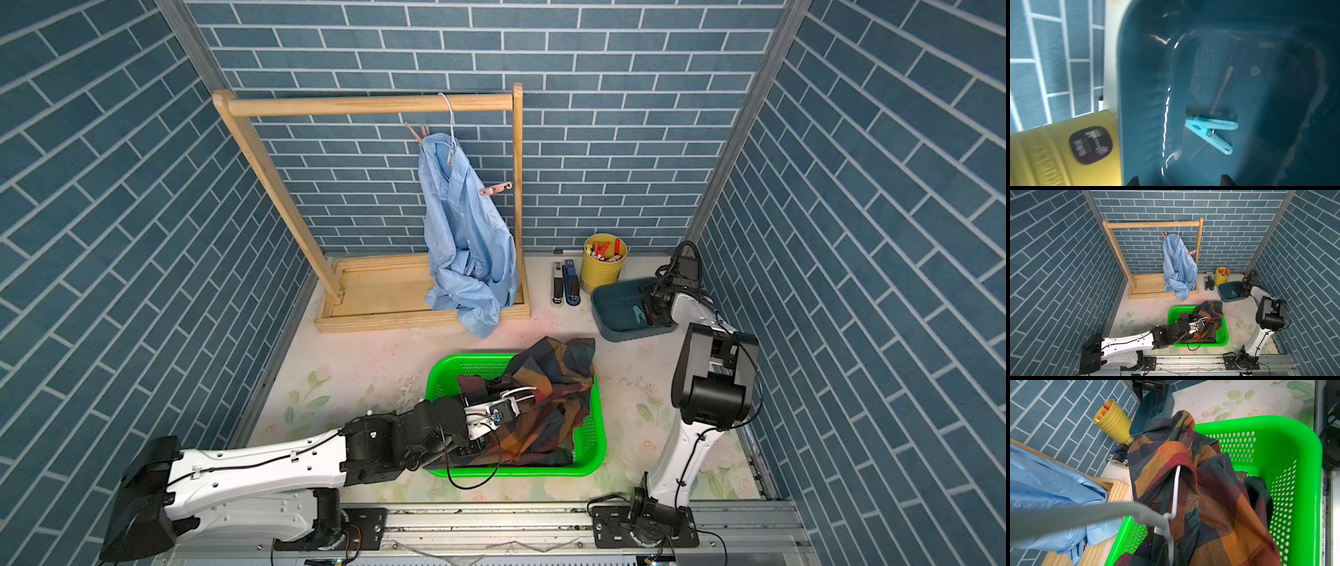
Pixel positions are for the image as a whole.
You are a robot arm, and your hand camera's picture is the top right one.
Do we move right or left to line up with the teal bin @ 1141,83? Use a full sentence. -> Relative to the end effector, the teal bin @ 1141,83 falls on the left.
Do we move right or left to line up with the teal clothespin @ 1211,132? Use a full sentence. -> Relative to the end effector, the teal clothespin @ 1211,132 falls on the right.
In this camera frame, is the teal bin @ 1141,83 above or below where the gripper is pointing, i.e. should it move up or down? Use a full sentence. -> To aim directly at the teal bin @ 1141,83, the end effector must shift, in its own camera frame, up.
